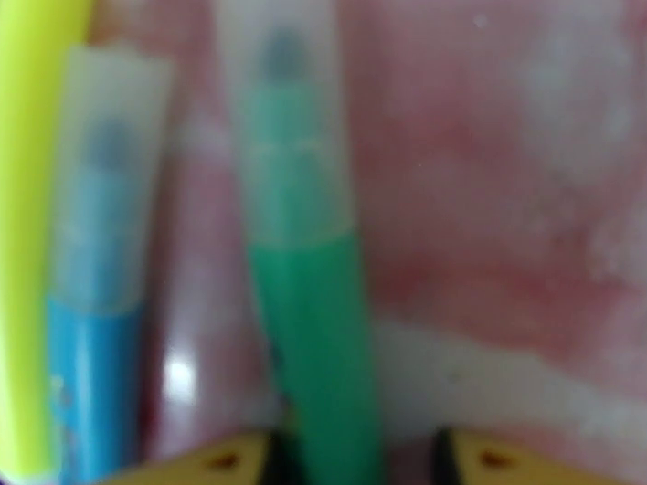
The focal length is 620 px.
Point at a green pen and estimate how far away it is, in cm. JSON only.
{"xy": [311, 306], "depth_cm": 7.7}
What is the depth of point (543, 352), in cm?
8.9
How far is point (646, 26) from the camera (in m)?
0.080
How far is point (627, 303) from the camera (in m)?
0.087
